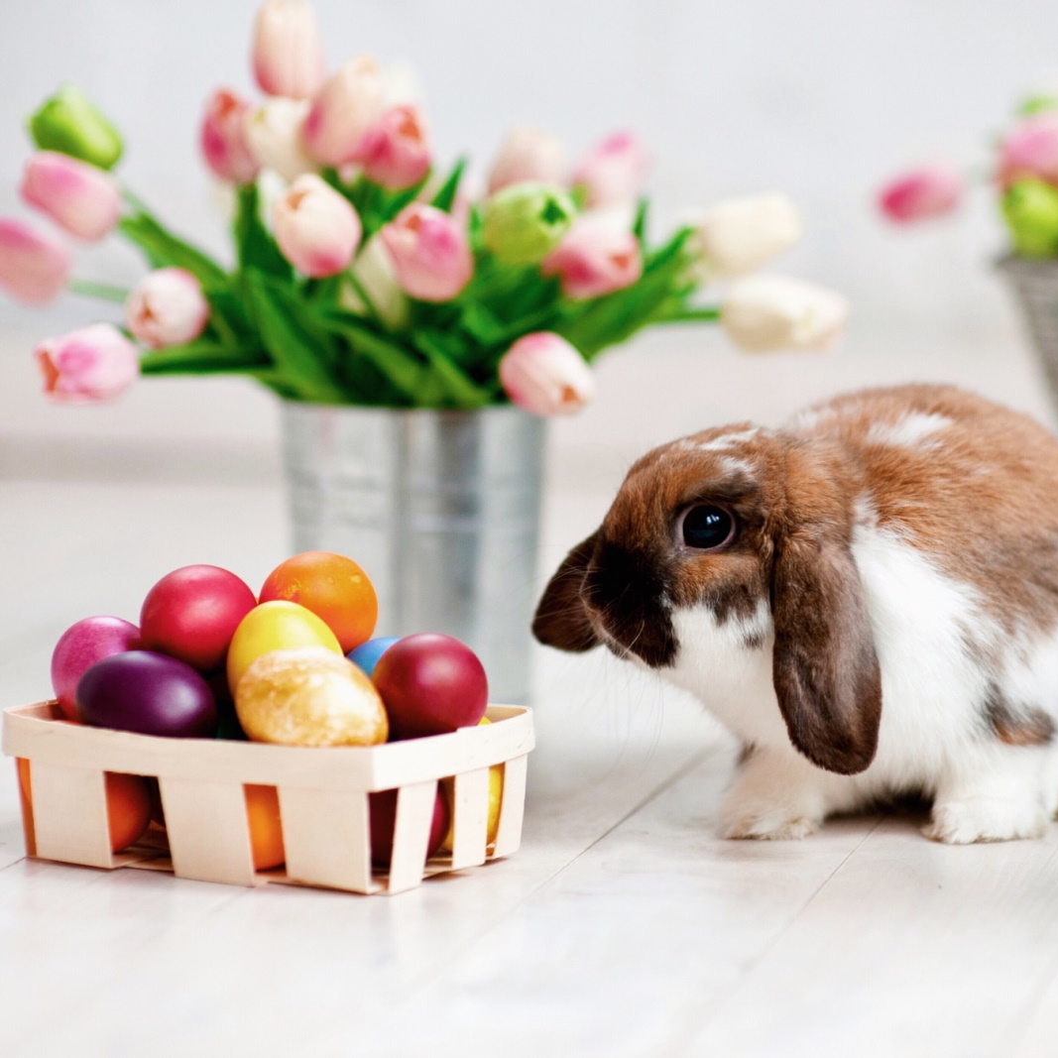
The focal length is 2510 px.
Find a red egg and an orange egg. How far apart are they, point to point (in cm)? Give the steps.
Red egg: pixel (195, 614), depth ≈ 98.5 cm
Orange egg: pixel (116, 801), depth ≈ 96.6 cm
Gap across the image ≈ 7.6 cm
Depth gap = 98.5 - 96.6 = 1.9 cm
Straight-line distance = √(gap across the image² + depth gap²) = √(7.6² + 1.9²) = 7.8 cm
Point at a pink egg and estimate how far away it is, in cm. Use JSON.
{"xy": [86, 653], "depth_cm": 98.7}
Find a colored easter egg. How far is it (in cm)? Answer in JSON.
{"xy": [309, 700], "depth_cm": 93.1}
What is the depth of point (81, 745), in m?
0.949
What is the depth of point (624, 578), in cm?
99.8
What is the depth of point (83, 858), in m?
0.973
